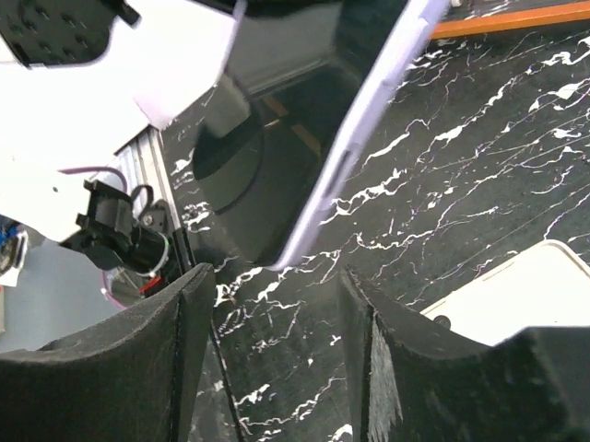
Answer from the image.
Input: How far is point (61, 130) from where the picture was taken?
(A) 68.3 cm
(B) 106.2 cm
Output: A
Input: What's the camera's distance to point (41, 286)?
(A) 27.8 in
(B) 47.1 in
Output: A
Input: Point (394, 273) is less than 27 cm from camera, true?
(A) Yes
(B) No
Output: B
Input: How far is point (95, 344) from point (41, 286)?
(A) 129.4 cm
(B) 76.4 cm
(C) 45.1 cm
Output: B
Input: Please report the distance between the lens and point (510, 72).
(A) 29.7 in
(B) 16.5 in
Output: B
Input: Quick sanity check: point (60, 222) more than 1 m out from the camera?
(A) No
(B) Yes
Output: A
